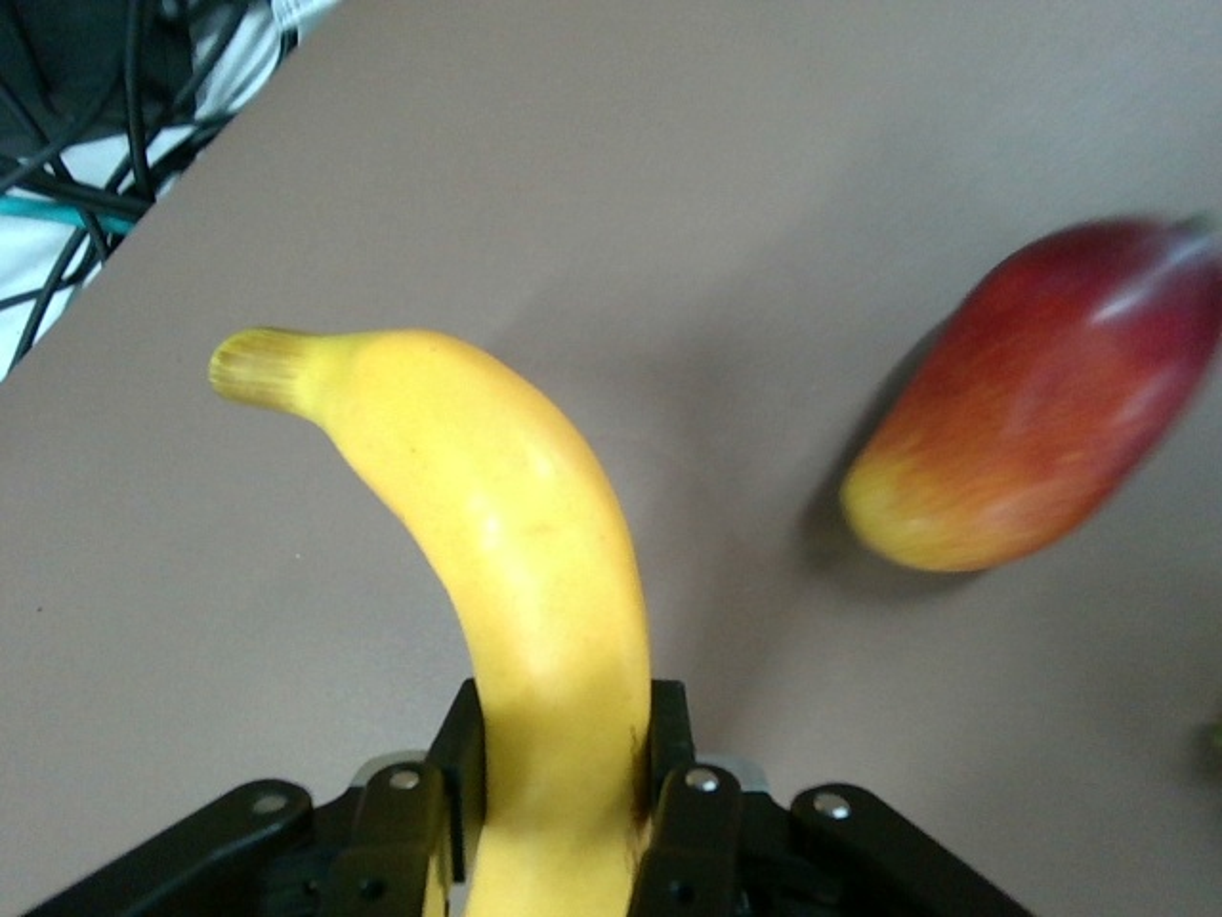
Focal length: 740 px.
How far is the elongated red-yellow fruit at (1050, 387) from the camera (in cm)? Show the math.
Physical size ≈ 11.6 cm
Endpoints: (921, 568), (1169, 222)
Size in pixels = √((1169 - 921)² + (568 - 222)²) = 426 px
Depth = focal length · physical size / size in pixels = 740 · 11.6 / 426 = 20.2 cm
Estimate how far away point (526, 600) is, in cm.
13.3
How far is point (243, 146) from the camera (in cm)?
29.5
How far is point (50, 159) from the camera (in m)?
0.316
